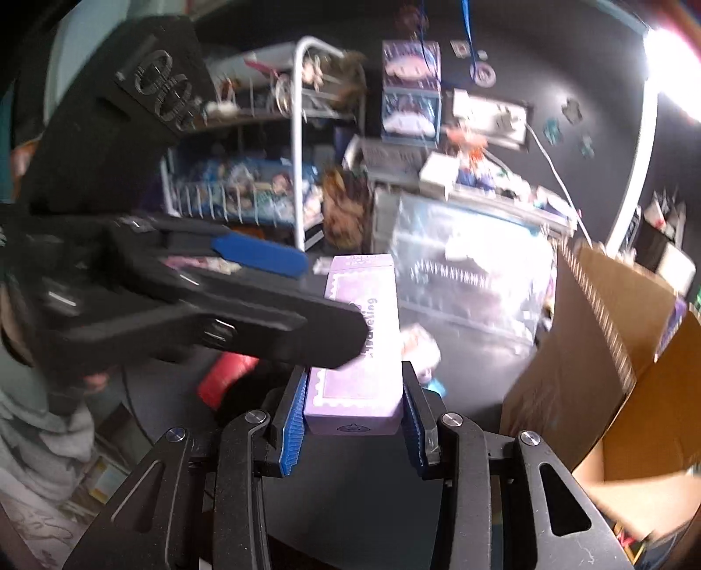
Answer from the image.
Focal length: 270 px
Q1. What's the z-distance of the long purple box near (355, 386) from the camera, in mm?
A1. 95 millimeters

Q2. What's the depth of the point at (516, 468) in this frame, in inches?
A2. 2.2 inches

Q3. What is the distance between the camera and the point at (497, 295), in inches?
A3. 12.1 inches

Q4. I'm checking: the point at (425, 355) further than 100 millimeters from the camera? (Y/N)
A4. Y

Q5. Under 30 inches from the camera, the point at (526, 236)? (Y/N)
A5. Y

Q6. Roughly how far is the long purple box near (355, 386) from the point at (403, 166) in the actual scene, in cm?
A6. 35.2 centimeters

